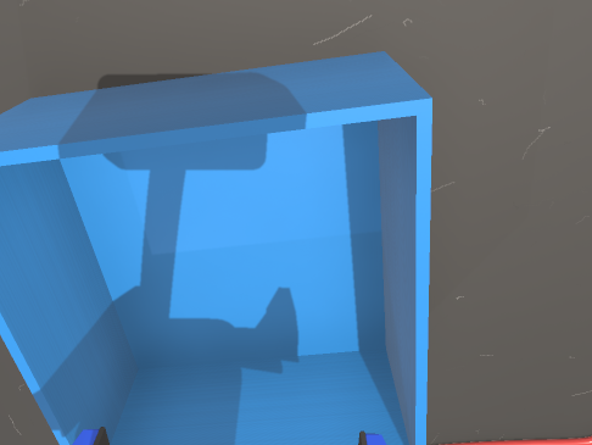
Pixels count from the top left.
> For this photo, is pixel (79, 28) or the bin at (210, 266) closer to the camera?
pixel (79, 28)
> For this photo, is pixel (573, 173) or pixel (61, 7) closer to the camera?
pixel (61, 7)
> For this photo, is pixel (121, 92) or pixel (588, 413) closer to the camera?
pixel (121, 92)
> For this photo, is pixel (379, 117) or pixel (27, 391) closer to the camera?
pixel (379, 117)
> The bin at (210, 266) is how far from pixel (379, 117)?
approximately 14.5 cm
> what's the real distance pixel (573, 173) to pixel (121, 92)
approximately 21.1 cm
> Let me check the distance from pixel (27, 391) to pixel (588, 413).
approximately 36.2 cm
